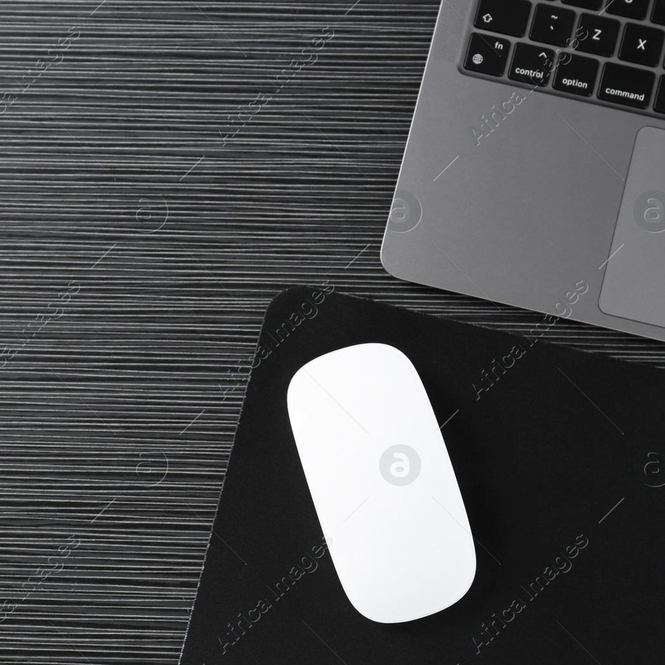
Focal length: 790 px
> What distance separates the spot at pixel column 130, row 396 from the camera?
0.384m
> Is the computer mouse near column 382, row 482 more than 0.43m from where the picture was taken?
no
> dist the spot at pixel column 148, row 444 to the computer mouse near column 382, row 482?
0.119m
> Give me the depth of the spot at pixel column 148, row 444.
0.378m
